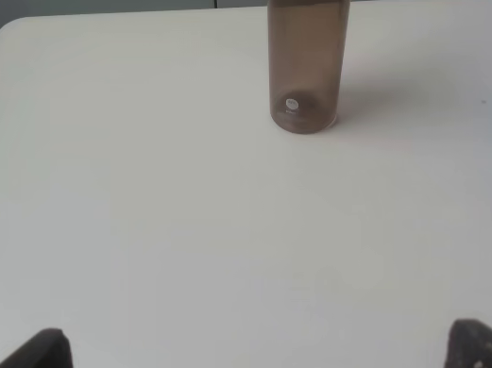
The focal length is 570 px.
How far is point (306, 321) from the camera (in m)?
0.384
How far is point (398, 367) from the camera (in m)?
0.361
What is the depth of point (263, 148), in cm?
48.9
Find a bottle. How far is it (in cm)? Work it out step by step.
Pixel: (309, 57)
Edges: (268, 55), (343, 55)
Size in the image = 343 − 268 = 75 px
Actual size ≈ 5.8 cm
Distance from the camera = focal length × actual size ÷ size in the image = 570 × 5.8 ÷ 75 = 44.1 cm
